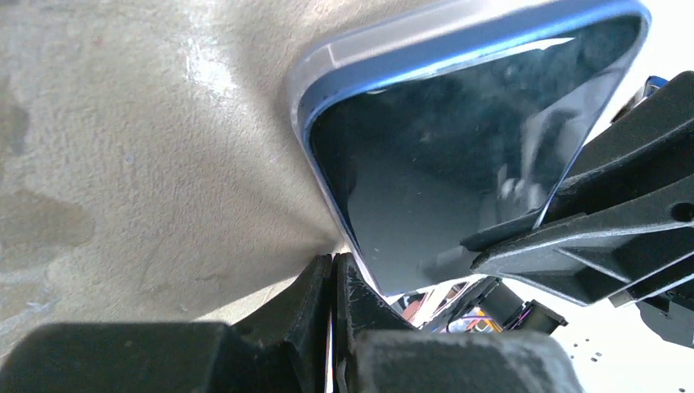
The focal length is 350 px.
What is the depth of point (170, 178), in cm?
7.6
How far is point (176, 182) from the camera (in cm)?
7.8
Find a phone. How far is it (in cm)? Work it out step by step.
Location: (449, 100)
Edge pixels: (322, 189), (643, 42)
Size in the image = √((643 - 322)² + (189 - 42)²) = 353 px
True size ≈ 8.5 cm
Depth = focal length · true size / size in the image = 350 · 8.5 / 353 = 8.4 cm
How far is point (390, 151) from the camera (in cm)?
9.2
